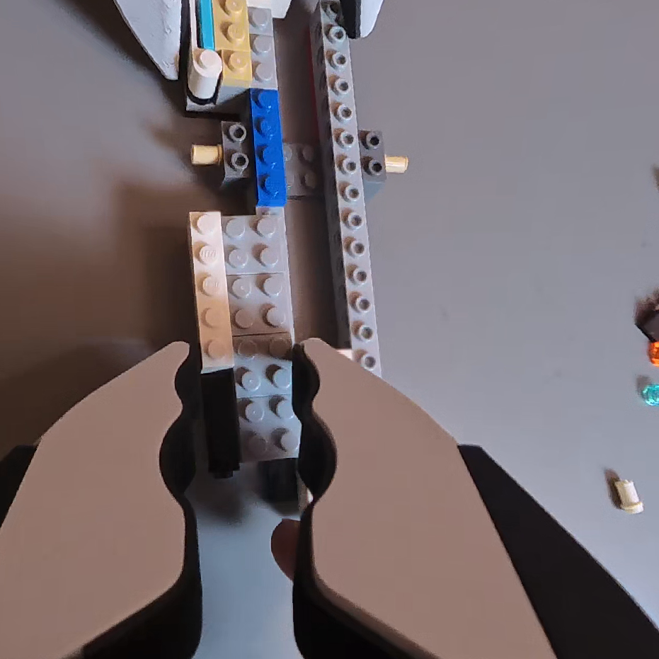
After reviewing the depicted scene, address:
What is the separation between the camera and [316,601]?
68mm

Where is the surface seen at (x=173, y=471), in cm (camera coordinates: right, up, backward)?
(-2.7, -2.5, -9.3)

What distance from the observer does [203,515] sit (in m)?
0.147

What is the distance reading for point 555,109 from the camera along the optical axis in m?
0.221

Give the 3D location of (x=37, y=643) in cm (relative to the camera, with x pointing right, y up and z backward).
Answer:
(-3.3, -3.6, -5.7)

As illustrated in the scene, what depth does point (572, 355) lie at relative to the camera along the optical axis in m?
0.202

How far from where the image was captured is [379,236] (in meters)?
0.186

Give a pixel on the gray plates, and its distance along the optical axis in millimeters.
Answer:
[265,397], 142 millimeters

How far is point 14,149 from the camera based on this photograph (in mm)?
150

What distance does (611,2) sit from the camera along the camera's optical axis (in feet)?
0.791

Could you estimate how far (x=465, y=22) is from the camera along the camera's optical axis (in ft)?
0.706

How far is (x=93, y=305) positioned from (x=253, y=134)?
64mm
